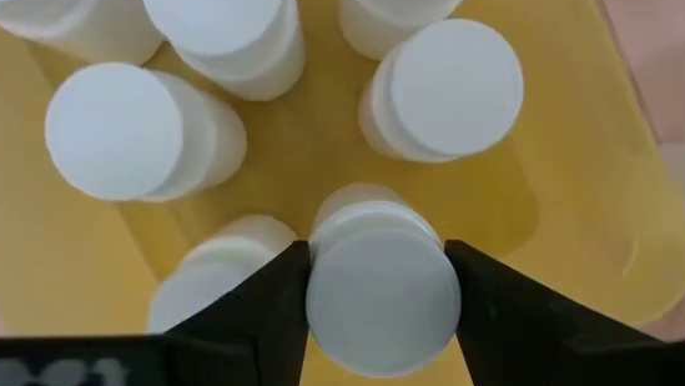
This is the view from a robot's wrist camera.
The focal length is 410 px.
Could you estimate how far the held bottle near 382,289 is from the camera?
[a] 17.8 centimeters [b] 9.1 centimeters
b
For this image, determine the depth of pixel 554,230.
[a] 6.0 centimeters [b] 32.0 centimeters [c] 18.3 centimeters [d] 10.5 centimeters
c
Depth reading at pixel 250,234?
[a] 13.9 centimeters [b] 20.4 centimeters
a
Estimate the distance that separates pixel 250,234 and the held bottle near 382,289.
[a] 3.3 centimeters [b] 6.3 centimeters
b
